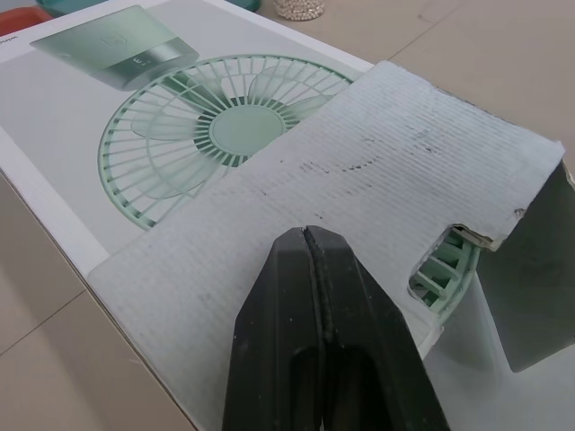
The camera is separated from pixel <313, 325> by 6.2 centimeters.
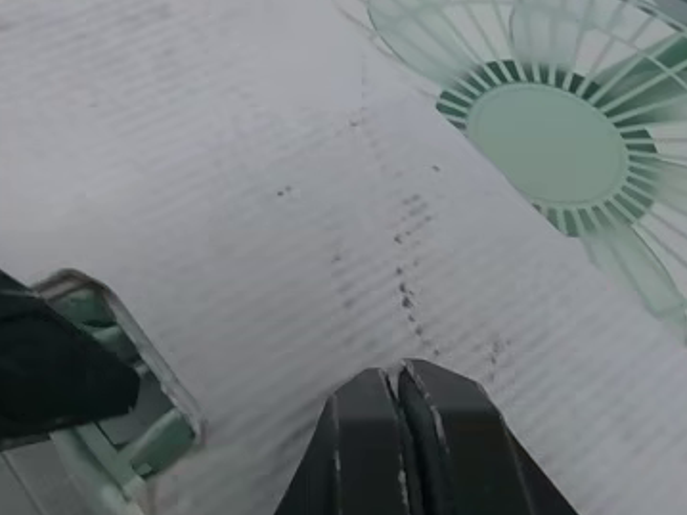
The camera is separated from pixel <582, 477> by 9.7 centimeters.
